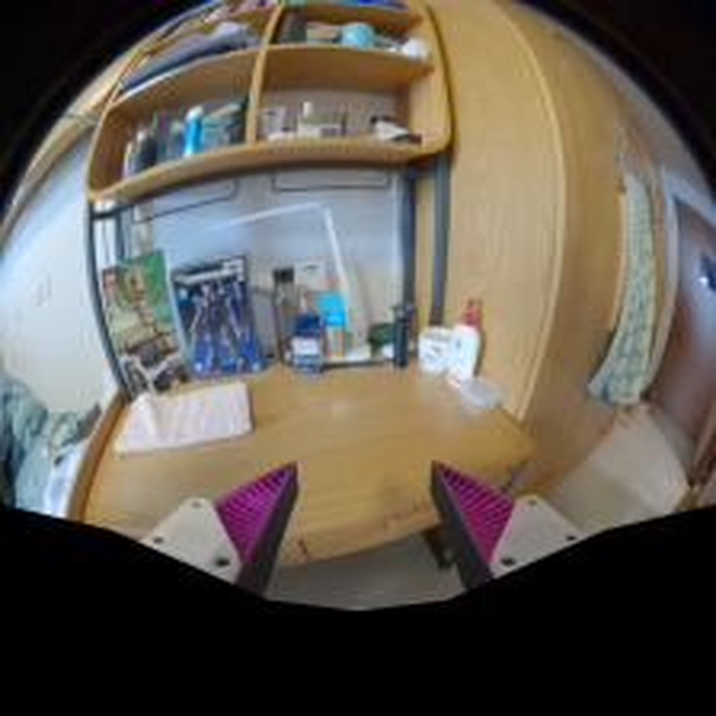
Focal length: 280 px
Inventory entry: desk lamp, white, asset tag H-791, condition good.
### distance camera the wooden wardrobe panel @ column 544, row 225
Measure in cm.
35.0cm

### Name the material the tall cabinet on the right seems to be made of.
Light-coloured wood

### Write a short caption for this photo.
A gripper faces a tidy desk with shelves above it in a bedroom.

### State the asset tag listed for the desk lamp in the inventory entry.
The desk lamp's asset tag is H-791.

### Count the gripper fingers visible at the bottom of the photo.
Two fingers

